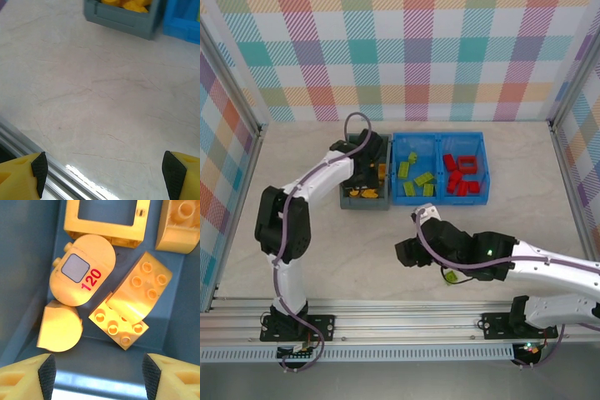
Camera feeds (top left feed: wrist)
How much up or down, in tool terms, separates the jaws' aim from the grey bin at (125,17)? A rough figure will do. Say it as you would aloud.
Up by sixty-eight millimetres.
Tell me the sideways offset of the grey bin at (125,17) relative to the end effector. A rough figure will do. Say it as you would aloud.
Right by forty millimetres.
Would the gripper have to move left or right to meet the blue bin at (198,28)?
Right.
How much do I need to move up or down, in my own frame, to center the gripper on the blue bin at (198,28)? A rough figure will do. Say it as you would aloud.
Up by fifty-four millimetres.
